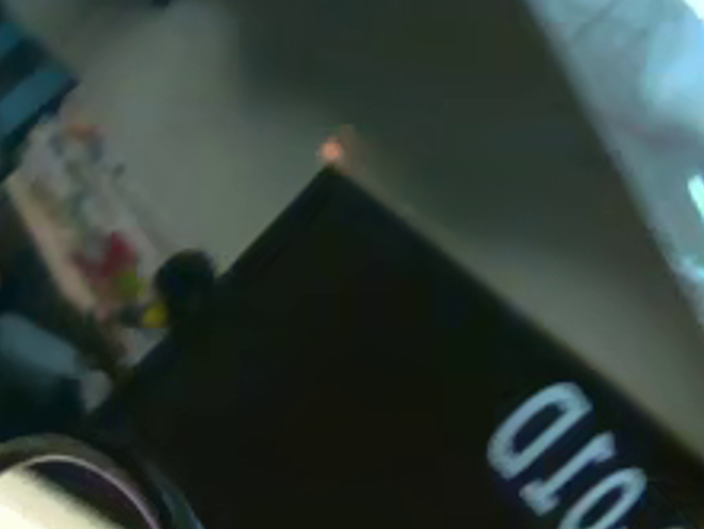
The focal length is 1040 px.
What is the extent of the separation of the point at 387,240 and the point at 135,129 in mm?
197

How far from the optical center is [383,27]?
61.9 centimetres

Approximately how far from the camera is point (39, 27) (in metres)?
0.52

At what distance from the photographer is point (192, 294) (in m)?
0.64

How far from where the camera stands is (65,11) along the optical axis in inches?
20.65

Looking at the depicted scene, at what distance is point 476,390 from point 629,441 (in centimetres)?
19.9

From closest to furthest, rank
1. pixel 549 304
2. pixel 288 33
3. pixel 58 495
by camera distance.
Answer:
pixel 288 33
pixel 58 495
pixel 549 304

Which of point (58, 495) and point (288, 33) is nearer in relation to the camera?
point (288, 33)

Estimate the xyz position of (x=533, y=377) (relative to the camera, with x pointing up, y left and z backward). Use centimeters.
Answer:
(-8.9, -13.9, -82.6)

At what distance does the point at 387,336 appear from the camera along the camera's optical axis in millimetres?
733

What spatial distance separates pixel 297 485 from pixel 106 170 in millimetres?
301

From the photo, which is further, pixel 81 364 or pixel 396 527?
pixel 396 527

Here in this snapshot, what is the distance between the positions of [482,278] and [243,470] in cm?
21.7

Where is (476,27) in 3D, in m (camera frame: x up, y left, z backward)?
(0.146, -0.074, -0.652)

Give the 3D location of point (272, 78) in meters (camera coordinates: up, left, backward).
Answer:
(0.107, 0.048, -0.599)

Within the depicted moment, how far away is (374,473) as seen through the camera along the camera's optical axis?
2.603 feet

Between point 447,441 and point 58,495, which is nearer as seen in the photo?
point 58,495

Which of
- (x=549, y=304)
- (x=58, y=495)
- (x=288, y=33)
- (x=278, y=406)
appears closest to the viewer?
(x=288, y=33)

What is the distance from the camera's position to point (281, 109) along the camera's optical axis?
0.61 m

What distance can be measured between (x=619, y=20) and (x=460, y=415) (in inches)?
12.13

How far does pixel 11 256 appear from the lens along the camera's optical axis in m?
0.57

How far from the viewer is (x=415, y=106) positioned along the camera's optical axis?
2.155ft

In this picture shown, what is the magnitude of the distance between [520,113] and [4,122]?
1.105 feet
